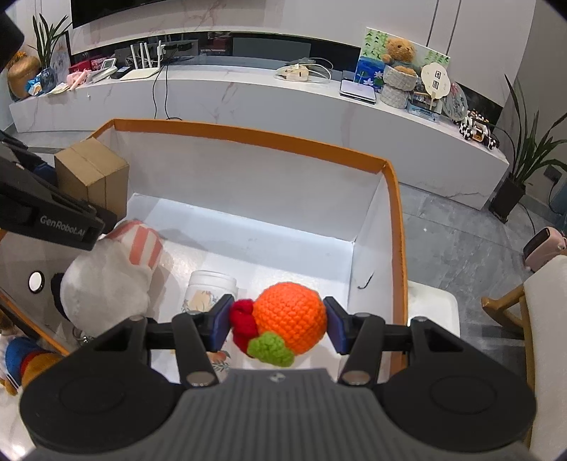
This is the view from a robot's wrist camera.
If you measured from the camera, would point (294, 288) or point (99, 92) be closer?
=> Point (294, 288)
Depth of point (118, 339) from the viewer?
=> 2.9 in
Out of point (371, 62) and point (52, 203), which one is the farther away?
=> Point (371, 62)
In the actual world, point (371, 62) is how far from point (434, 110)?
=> 13.3 in
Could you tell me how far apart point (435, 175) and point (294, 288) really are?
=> 45.1 in
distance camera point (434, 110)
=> 35.0 in
